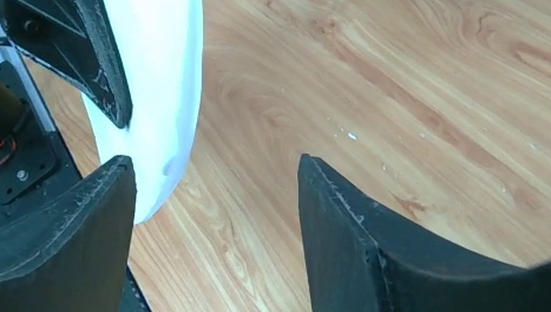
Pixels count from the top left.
<question>The spot at pixel (353, 67): less than 700 millimetres from camera? Reply YES or NO.</question>
<answer>YES</answer>
<question>Estimate how far from the lens the spot at pixel (196, 306) is.</question>
<answer>391 millimetres</answer>
<question>Quick one: depth of the spot at pixel (484, 69)?</question>
<answer>426 millimetres</answer>
<question>which is deeper the spot at pixel (31, 142) or the spot at pixel (523, 186)</question>
<answer>The spot at pixel (31, 142)</answer>
<question>What is the range offset of the spot at pixel (198, 235) behind the spot at pixel (476, 279)?</question>
<answer>369 millimetres</answer>
